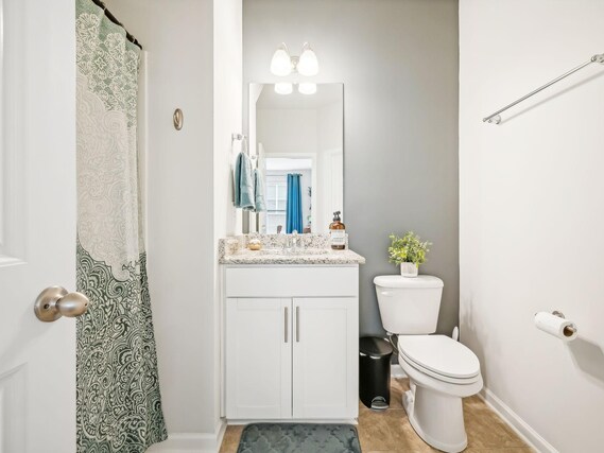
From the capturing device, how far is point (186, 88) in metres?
1.46

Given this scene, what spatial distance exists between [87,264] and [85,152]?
39 centimetres

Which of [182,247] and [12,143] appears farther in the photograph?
[182,247]

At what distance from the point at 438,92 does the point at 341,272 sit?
1501mm

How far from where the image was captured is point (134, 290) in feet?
4.19

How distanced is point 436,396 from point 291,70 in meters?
2.12

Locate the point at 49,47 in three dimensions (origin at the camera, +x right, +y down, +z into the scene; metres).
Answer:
(-0.47, -0.33, 0.59)

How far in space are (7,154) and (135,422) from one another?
46.9 inches

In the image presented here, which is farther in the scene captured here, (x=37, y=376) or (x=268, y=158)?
(x=268, y=158)

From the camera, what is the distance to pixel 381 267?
2.20 metres

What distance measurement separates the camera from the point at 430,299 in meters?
1.93

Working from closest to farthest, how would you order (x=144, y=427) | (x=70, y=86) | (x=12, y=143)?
(x=12, y=143) < (x=70, y=86) < (x=144, y=427)

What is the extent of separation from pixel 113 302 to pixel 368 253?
155cm

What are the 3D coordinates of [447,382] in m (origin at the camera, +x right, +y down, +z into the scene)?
(0.65, 0.70, 1.40)

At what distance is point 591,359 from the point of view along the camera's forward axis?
1.21 metres

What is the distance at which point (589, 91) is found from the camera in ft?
4.03

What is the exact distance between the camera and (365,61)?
2187 millimetres

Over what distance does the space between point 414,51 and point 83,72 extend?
202 centimetres

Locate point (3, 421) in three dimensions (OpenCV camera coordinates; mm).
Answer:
(-461, 302, 497)

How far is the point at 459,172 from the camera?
7.21ft

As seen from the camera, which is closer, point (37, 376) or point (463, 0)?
point (37, 376)

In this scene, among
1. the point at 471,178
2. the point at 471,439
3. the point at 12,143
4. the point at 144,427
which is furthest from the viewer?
the point at 471,178

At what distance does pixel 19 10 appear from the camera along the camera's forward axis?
0.54 meters
